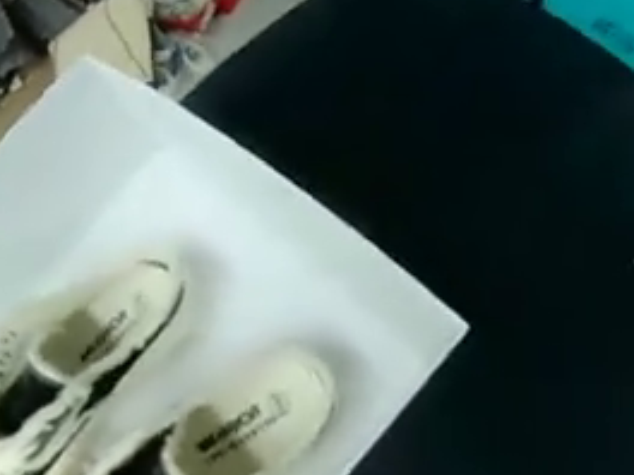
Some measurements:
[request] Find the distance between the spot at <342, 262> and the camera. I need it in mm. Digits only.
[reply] 299
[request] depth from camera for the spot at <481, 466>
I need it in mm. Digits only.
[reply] 320
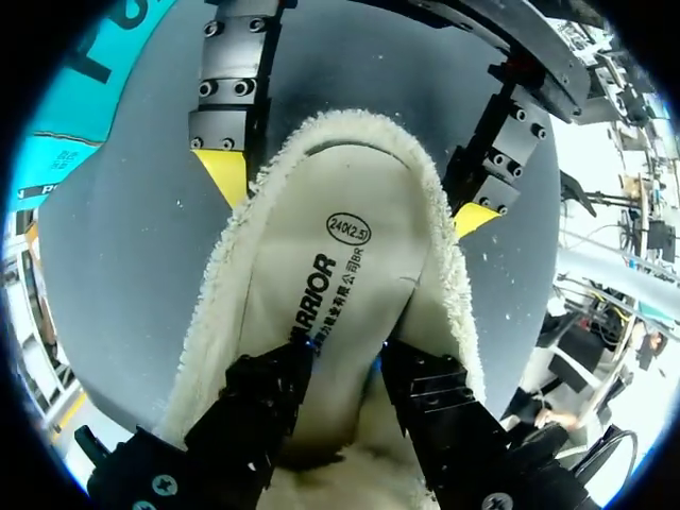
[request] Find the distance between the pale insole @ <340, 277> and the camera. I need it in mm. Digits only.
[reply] 95
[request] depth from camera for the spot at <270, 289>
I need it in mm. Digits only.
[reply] 94
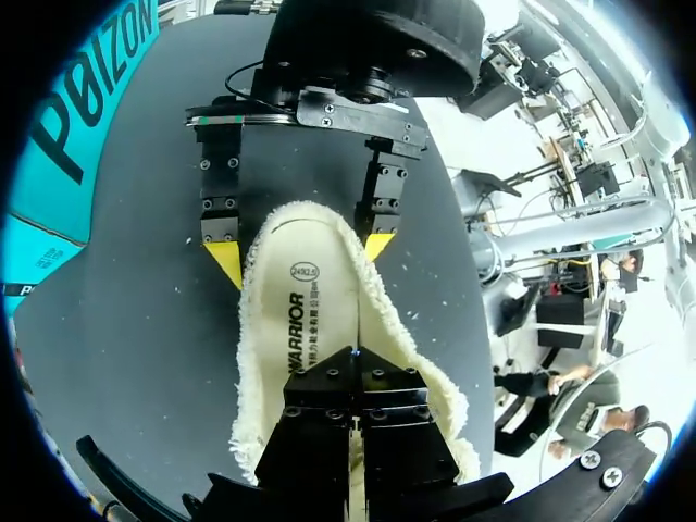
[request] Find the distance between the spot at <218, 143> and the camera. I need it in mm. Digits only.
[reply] 82
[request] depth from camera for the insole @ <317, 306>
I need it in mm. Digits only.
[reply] 135
